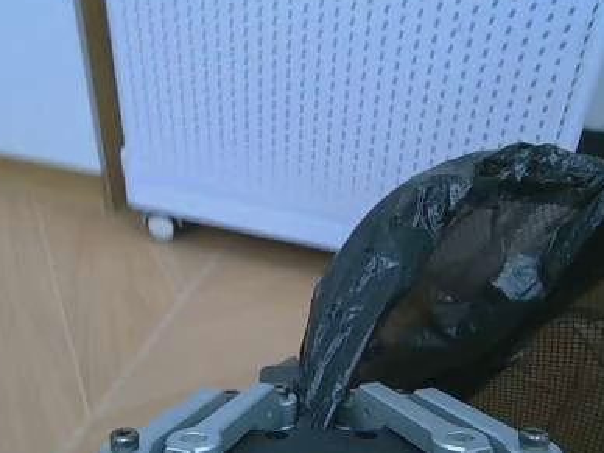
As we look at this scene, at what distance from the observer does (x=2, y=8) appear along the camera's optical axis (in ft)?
2.611

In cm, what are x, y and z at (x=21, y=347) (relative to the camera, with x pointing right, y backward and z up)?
(-32.7, -69.6, -14.1)

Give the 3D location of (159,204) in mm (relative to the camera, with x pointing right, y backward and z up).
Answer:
(-197, -840, 30)

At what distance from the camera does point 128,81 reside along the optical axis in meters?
0.758

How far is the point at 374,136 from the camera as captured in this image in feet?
2.276

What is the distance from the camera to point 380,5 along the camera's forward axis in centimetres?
62.0

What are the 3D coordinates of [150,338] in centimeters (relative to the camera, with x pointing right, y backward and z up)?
(-18.1, -72.1, -13.3)

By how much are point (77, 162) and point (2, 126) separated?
0.443 feet

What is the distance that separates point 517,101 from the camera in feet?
2.062

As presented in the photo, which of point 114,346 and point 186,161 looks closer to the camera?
point 114,346

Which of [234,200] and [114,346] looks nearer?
[114,346]

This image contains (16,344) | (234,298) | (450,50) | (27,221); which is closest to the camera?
(450,50)

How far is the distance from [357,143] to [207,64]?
0.644 feet

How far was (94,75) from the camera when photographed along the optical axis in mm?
811

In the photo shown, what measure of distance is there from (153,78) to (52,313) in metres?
0.316

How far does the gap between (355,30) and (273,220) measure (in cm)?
26.6

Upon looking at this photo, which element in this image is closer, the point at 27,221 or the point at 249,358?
the point at 249,358

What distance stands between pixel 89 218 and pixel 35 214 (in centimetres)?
8.8

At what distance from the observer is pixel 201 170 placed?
0.790m

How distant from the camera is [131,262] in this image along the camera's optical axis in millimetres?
838

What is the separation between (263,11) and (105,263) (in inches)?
15.85

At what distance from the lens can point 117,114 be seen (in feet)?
2.829

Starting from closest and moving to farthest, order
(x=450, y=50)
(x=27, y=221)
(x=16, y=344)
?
(x=450, y=50) → (x=16, y=344) → (x=27, y=221)
